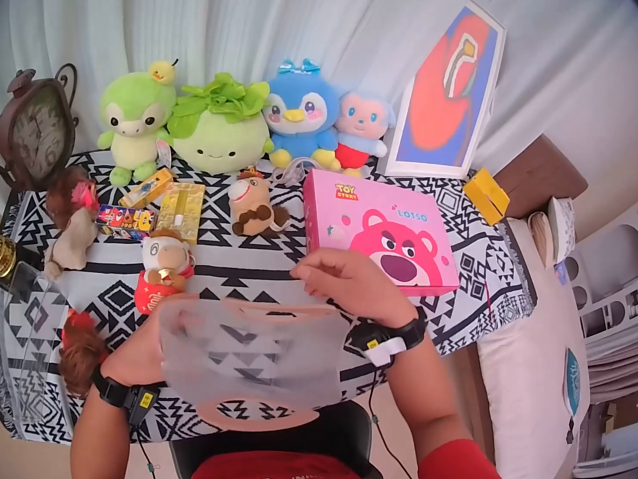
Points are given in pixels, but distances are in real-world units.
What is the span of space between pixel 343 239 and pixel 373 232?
7.0cm

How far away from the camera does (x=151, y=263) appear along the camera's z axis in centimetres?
32.7

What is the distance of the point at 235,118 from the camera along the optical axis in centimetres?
38.0

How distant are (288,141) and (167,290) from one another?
0.367 m

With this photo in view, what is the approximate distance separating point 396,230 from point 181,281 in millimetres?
394

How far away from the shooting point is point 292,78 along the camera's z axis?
17.86 inches

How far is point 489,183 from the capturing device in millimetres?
826

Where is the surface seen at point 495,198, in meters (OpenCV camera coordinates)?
(0.653, -0.161, 0.819)

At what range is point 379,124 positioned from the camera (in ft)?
1.798

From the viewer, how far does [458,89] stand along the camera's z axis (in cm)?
60.6

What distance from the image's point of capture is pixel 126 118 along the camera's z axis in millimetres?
305

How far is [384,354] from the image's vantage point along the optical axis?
307 millimetres

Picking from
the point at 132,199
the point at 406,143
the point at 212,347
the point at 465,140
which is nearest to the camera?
the point at 212,347

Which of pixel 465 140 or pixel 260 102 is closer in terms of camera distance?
pixel 260 102

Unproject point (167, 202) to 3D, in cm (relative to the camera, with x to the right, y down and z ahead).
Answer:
(-26.7, -6.8, 41.3)

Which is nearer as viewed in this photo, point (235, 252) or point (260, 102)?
point (260, 102)

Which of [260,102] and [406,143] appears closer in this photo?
[260,102]

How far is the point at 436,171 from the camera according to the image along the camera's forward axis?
2.515ft

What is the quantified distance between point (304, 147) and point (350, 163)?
12.8 cm

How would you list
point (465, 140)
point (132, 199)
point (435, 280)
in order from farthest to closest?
point (465, 140) > point (435, 280) > point (132, 199)

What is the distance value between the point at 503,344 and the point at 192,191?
133.6cm

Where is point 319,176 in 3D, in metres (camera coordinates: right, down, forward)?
(0.001, -0.120, 0.500)

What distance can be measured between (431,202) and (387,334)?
1.363ft
